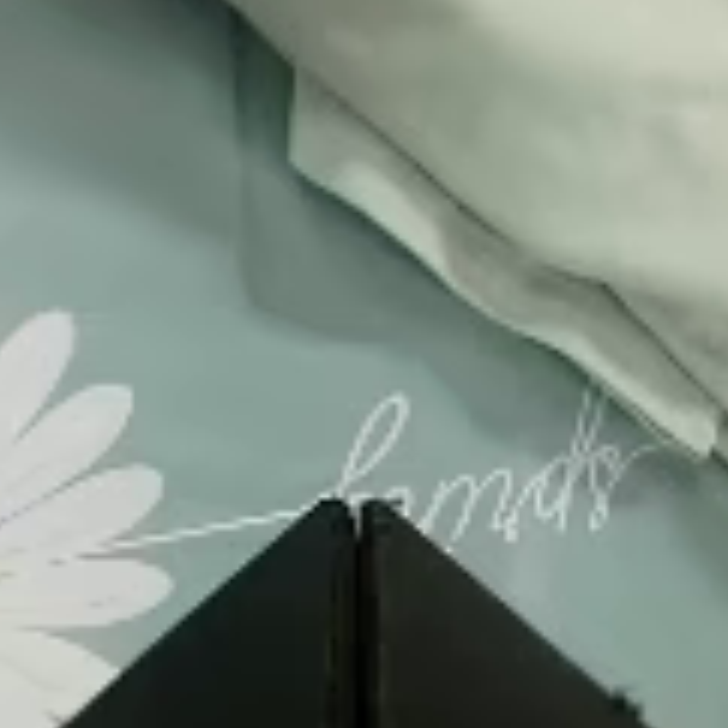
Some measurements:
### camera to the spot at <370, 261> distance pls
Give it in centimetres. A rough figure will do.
32 cm, roughly.

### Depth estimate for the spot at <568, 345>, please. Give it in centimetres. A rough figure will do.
Its depth is about 36 cm.

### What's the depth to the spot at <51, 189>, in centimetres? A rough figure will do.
Around 28 cm.

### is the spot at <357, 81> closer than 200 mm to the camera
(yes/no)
no

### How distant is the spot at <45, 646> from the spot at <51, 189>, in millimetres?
approx 89 mm

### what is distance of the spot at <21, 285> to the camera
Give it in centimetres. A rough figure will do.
Depth: 28 cm.

